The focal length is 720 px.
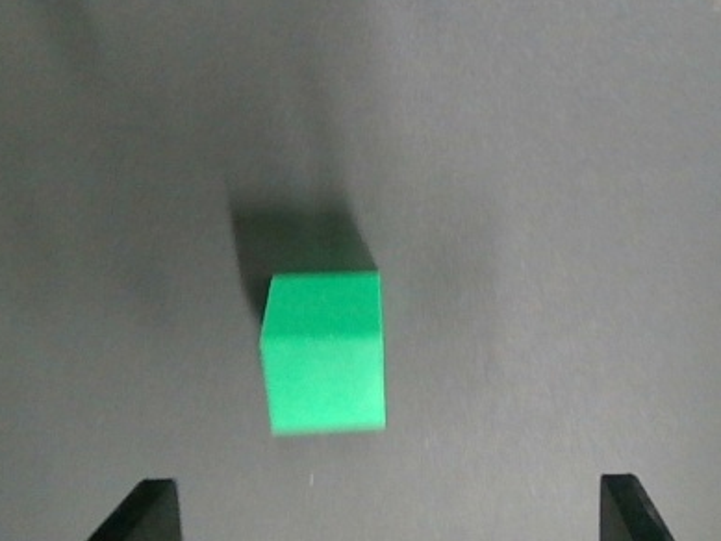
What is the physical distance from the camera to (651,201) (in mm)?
221

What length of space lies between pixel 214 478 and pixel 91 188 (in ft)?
0.40

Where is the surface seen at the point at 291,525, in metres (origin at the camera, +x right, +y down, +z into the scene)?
(-0.027, 0.103, 0.296)

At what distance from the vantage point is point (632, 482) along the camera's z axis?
0.455 ft

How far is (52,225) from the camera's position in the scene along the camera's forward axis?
225mm

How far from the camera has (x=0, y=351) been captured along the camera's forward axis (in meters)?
0.25

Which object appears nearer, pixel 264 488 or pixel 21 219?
pixel 21 219

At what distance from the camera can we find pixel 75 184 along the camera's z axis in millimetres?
218

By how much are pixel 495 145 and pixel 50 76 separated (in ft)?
0.41

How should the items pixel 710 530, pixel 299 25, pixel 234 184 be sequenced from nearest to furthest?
pixel 299 25 < pixel 234 184 < pixel 710 530

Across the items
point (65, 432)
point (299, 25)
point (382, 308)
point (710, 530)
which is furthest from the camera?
point (710, 530)

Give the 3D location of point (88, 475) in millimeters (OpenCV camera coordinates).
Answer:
(-100, 76, 279)

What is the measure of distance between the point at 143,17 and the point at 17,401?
5.63 inches

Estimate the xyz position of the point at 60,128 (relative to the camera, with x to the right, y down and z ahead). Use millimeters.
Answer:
(-83, -40, 209)

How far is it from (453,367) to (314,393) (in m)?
0.06

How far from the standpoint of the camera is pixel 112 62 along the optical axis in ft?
0.65

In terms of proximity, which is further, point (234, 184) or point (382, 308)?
point (382, 308)

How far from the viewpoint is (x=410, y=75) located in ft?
0.66

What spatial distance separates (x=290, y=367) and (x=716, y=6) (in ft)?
0.52

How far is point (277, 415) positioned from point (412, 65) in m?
0.11

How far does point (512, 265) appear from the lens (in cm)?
23.3

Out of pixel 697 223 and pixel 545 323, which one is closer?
pixel 697 223

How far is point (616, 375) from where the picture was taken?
258mm
